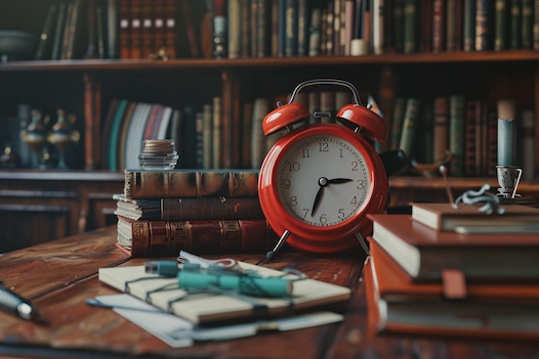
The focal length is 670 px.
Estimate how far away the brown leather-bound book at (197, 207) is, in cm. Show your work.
Edge pixels: (116, 206), (261, 210)
Physical size across the line of sight ≈ 27.0 cm
Size in pixels = √((261 - 116)² + (210 - 206)²) = 145 px
Depth = focal length × physical size / size in pixels = 670 × 27.0 / 145 = 124.8 cm
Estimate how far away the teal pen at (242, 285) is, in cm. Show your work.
Edge pixels: (177, 280), (292, 288)
Physical size across the line of sight ≈ 13.7 cm
Size in pixels = √((292 - 177)² + (288 - 280)²) = 115 px
Depth = focal length × physical size / size in pixels = 670 × 13.7 / 115 = 79.8 cm
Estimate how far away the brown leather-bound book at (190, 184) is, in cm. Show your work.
Edge pixels: (124, 184), (258, 184)
Physical size across the line of sight ≈ 24.9 cm
Size in pixels = 258 - 124 = 134 px
Depth = focal length × physical size / size in pixels = 670 × 24.9 / 134 = 124.5 cm
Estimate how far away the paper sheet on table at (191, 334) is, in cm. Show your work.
Edge pixels: (87, 300), (339, 321)
Physical size across the line of sight ≈ 27.3 cm
Size in pixels = √((339 - 87)² + (321 - 300)²) = 253 px
Depth = focal length × physical size / size in pixels = 670 × 27.3 / 253 = 72.3 cm
